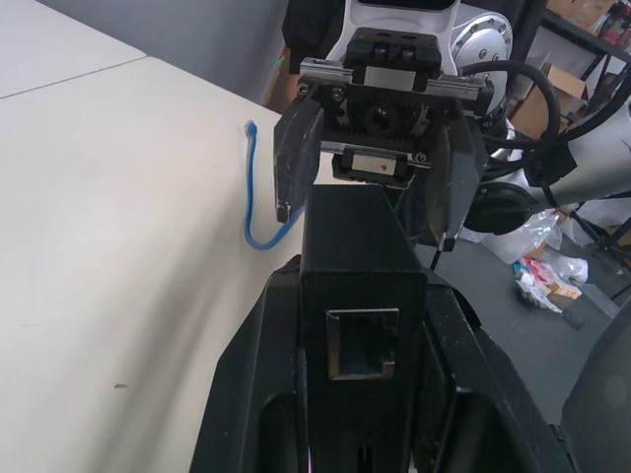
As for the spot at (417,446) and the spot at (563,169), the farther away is the spot at (563,169).
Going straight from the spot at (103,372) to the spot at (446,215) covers 0.200 m.
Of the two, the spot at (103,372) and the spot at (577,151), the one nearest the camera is the spot at (103,372).
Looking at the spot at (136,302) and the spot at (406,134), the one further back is the spot at (136,302).
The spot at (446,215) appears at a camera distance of 0.117 m.
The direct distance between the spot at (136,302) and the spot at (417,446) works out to 0.231 m.
